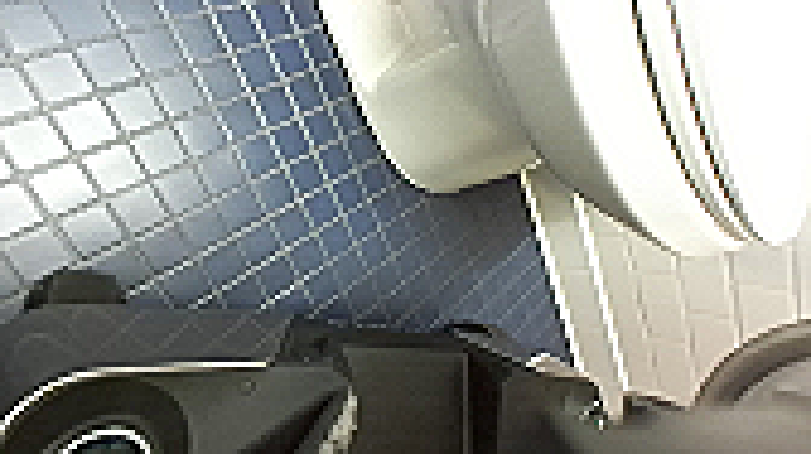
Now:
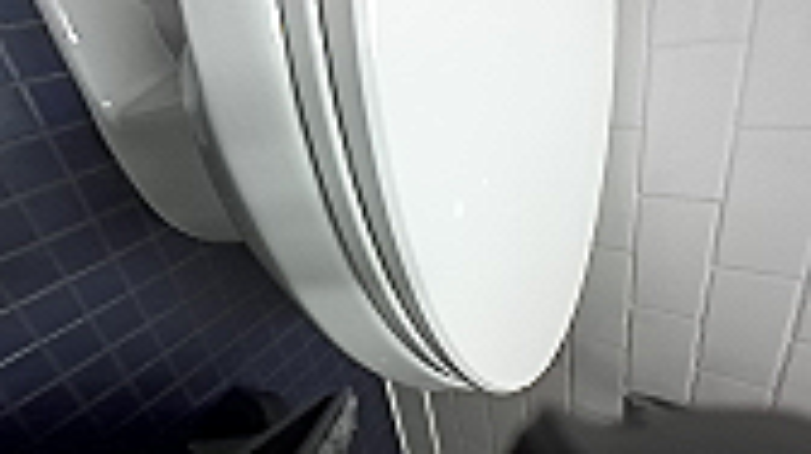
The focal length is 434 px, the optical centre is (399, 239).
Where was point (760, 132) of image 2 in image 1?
out of view
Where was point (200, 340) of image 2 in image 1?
[425, 276]
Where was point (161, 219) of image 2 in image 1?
[397, 173]
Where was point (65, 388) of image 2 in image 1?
[345, 301]
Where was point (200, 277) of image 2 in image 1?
[423, 222]
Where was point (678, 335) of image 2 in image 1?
out of view
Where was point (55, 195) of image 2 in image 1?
[335, 151]
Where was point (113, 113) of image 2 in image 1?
[370, 84]
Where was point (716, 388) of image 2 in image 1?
out of view
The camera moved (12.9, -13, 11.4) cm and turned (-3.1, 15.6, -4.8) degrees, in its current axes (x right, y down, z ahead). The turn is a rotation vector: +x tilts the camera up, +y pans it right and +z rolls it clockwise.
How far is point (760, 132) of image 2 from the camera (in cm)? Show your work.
Match in image 1: out of view, so can't triangulate
Estimated depth ≈ 40.1 cm
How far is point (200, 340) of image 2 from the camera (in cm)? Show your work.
Match in image 1: (425, 276)
Lens distortion: small
With the camera's turn undone = (425, 276) rotated by (3.1, -15.6, 4.8) degrees = (303, 250)
Parallax in x = 303 - 200 = 103 px
Pixels from centre = 303 - 399 = -96 px
Depth = (focal length · move right - pixels from centre · move ahead) / parallax = (434 · 12.9 - (-96) · 11.4) / 103 = (5598.6 - (-1094.4)) / 103 = 6693 / 103 = 65.0 cm
